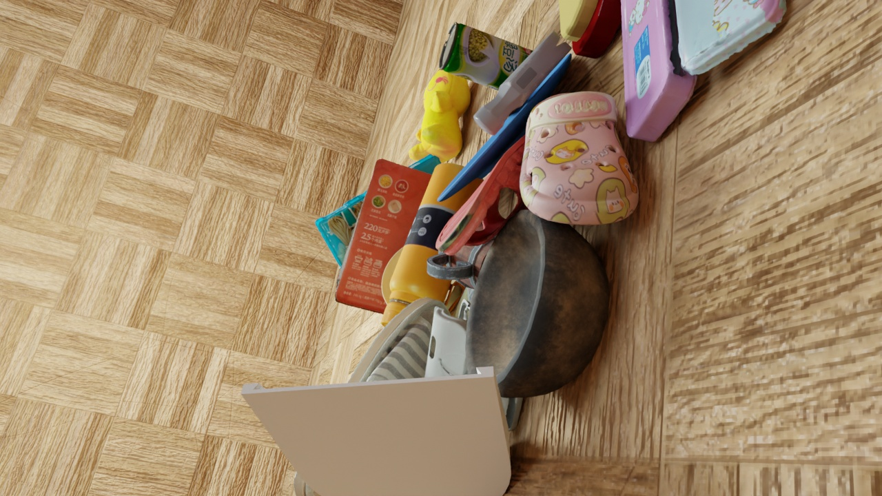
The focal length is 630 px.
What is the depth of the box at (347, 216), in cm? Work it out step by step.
Endpoints: (434, 155), (333, 257)
True span ≈ 23.9 cm
Span in pixels = √((434 − 333)² + (257 − 155)²) = 144 px
Depth = focal length × true span / span in pixels = 630 × 23.9 / 144 = 104.6 cm
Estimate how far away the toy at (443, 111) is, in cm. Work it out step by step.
Endpoints: (440, 69), (418, 160)
True span ≈ 17.2 cm
Span in pixels = √((440 − 418)² + (160 − 69)²) = 94 px
Depth = focal length × true span / span in pixels = 630 × 17.2 / 94 = 115.3 cm
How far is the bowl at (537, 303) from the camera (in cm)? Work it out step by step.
Endpoints: (525, 209), (525, 397)
True span ≈ 16.3 cm
Span in pixels = 397 − 209 = 188 px
Depth = focal length × true span / span in pixels = 630 × 16.3 / 188 = 54.6 cm
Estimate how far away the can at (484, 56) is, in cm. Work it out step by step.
Endpoints: (444, 43), (515, 70)
True span ≈ 10.4 cm
Span in pixels = √((515 − 444)² + (70 − 43)²) = 76 px
Depth = focal length × true span / span in pixels = 630 × 10.4 / 76 = 86.2 cm
